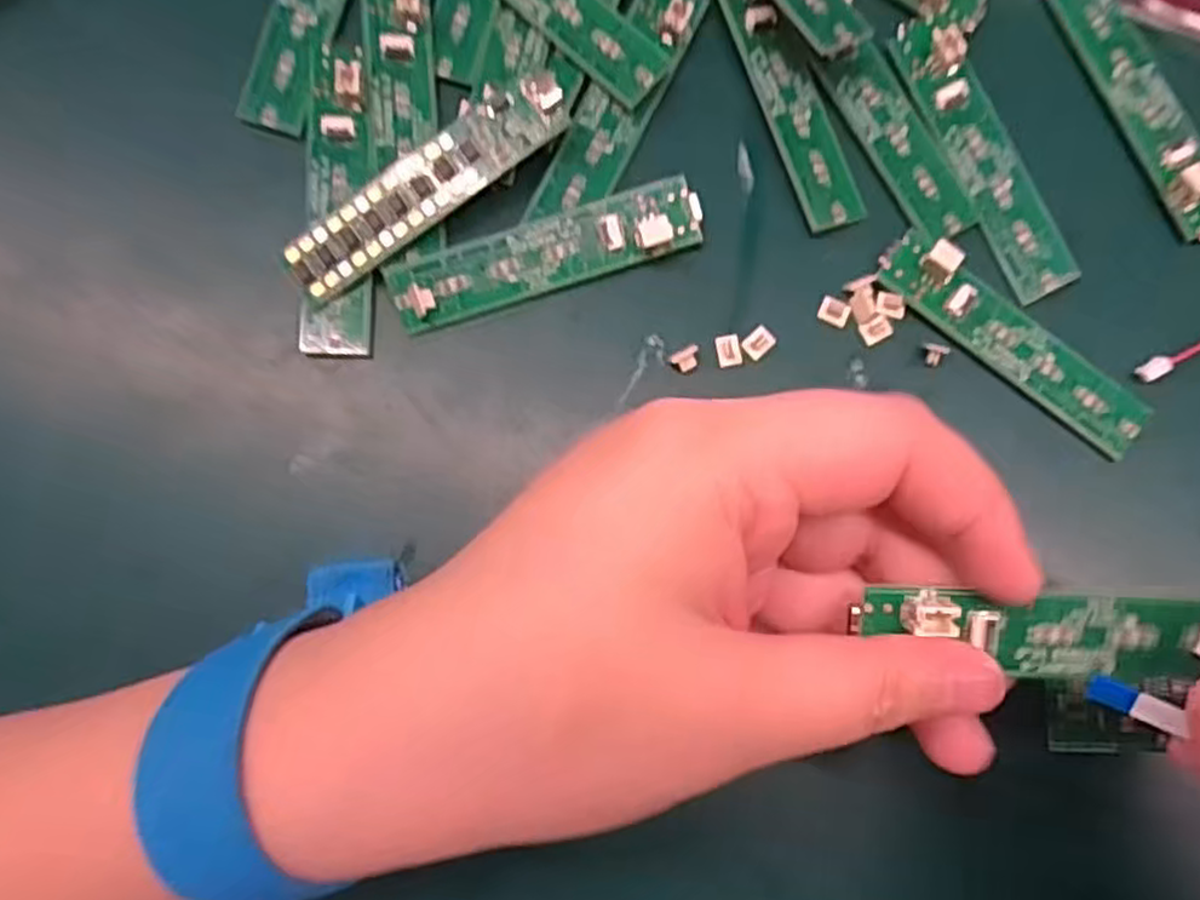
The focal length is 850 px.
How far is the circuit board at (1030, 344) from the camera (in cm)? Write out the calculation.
Endpoints: (891, 245), (1134, 443)
True size ≈ 8.5 cm
Size in pixels = √((1134 - 891)² + (443 - 245)²) = 313 px
Depth = focal length × true size / size in pixels = 850 × 8.5 / 313 = 23.1 cm
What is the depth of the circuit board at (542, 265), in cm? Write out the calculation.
Endpoints: (393, 303), (700, 206)
True size ≈ 8.5 cm
Size in pixels = √((700 - 393)² + (303 - 206)²) = 322 px
Depth = focal length × true size / size in pixels = 850 × 8.5 / 322 = 22.4 cm
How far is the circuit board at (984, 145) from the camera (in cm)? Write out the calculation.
Endpoints: (915, 20), (1053, 294)
True size ≈ 8.4 cm
Size in pixels = √((1053 - 915)² + (294 - 20)²) = 307 px
Depth = focal length × true size / size in pixels = 850 × 8.4 / 307 = 23.3 cm
